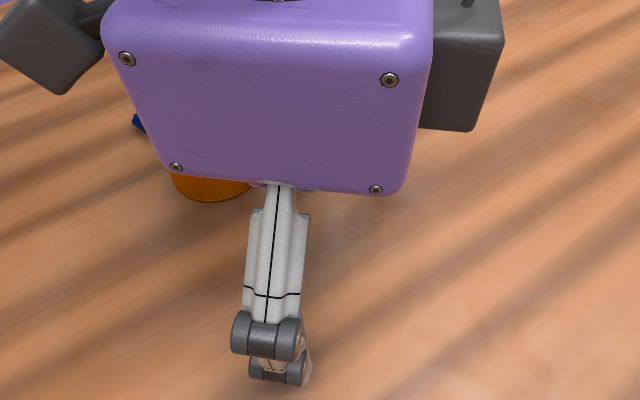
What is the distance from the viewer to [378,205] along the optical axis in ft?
0.869

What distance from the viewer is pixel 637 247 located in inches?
9.52

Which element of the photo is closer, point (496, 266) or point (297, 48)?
point (297, 48)

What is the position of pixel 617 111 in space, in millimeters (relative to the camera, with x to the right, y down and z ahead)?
(217, -64, 309)

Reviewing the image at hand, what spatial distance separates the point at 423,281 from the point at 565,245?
0.285ft

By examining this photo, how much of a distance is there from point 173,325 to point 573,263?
22.1 cm

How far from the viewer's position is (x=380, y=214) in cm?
26.1

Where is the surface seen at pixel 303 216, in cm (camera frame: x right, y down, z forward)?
(-0.6, 0.6, 14.4)

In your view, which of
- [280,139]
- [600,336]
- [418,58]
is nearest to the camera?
[418,58]

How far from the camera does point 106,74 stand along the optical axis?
0.354 m

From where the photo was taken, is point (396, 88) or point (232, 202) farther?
point (232, 202)

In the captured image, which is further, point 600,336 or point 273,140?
point 600,336

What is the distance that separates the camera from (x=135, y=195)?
27.5 centimetres

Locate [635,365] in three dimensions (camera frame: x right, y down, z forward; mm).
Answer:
(151, 79, 204)

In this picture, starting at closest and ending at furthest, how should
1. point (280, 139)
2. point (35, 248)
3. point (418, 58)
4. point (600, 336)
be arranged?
point (418, 58)
point (280, 139)
point (600, 336)
point (35, 248)

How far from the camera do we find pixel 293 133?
112 millimetres

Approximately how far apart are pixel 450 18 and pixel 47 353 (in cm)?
23.8

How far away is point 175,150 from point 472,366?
0.559 feet

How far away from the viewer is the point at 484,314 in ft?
0.725

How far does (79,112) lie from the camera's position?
1.069ft

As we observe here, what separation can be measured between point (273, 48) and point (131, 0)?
1.46 inches

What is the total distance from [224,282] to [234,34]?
16.8 cm

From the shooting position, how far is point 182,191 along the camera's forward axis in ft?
0.889
